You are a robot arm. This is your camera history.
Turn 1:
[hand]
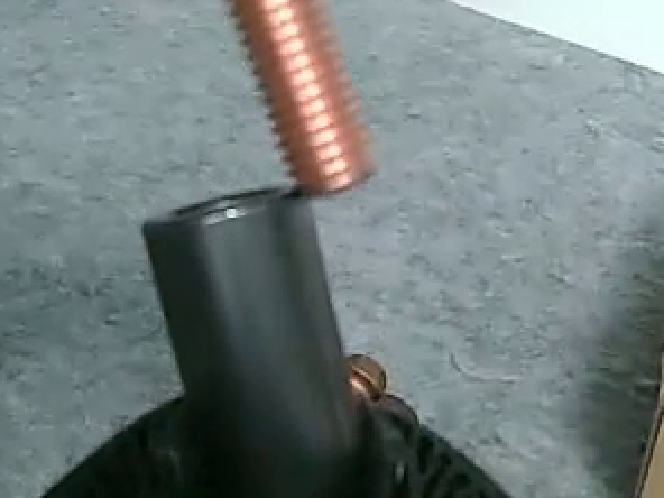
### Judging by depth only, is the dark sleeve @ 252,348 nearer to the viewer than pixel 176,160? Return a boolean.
true

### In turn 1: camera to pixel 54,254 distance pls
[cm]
35.9 centimeters

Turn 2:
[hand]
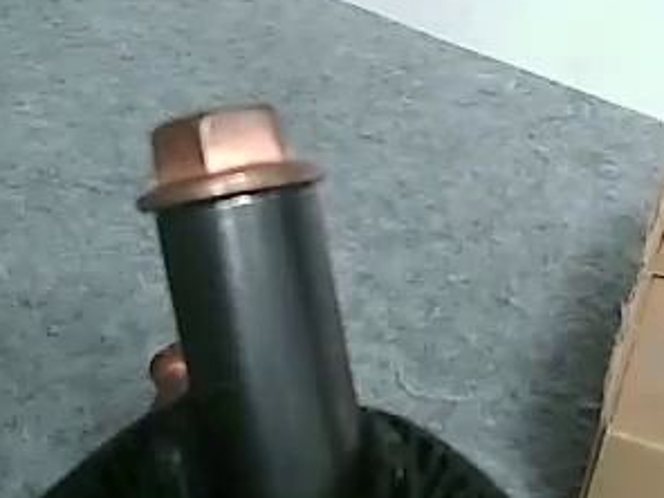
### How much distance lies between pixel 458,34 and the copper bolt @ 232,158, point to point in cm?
44.6 centimeters

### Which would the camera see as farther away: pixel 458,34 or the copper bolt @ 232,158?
pixel 458,34

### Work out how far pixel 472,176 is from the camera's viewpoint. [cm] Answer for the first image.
41.1 centimeters

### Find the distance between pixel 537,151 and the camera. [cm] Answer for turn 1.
42.8 centimeters

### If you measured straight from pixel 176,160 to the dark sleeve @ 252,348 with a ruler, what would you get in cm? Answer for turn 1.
31.2 centimeters

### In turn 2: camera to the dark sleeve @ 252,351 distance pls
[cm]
11.0 centimeters

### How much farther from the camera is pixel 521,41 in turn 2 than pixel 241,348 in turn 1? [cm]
41.0 centimeters

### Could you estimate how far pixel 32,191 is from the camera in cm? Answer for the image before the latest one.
39.3 centimeters

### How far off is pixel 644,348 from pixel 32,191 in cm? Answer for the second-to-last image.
23.3 centimeters

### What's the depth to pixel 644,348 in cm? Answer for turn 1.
32.4 centimeters

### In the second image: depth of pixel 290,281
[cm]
11.3 centimeters

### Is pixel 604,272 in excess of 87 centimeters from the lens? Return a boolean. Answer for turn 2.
false

